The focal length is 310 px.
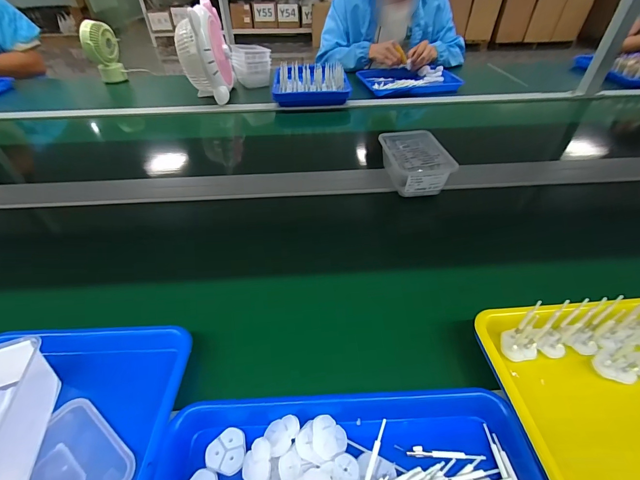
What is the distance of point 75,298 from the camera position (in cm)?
147.5

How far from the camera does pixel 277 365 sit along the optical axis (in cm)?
70.6

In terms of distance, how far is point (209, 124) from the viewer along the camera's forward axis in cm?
104.0

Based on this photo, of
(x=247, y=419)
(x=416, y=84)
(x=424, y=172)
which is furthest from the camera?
(x=416, y=84)

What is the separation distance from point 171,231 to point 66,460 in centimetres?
154.5

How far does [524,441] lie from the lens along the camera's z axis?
0.925 ft

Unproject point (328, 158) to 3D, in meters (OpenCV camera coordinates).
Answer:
(0.031, -0.299, 1.160)

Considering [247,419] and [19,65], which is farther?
[19,65]

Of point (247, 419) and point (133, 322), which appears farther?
point (133, 322)

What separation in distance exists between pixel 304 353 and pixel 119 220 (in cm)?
131.3

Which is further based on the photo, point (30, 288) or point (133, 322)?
point (133, 322)

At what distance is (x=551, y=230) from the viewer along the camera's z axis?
3.864 ft

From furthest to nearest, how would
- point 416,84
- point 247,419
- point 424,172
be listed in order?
point 416,84
point 424,172
point 247,419

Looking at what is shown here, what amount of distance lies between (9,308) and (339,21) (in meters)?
1.772

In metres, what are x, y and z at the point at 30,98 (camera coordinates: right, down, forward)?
(-1.246, -0.608, 1.354)

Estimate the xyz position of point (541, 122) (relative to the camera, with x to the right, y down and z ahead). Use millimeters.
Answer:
(851, -451, 1207)

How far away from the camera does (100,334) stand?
370 mm

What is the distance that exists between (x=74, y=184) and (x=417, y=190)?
144.4cm

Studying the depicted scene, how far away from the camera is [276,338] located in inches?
28.52

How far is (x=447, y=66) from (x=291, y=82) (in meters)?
0.715

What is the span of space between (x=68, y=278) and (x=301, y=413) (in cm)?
162.2

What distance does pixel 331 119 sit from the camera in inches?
42.21

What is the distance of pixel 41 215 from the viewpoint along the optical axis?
52.57 inches
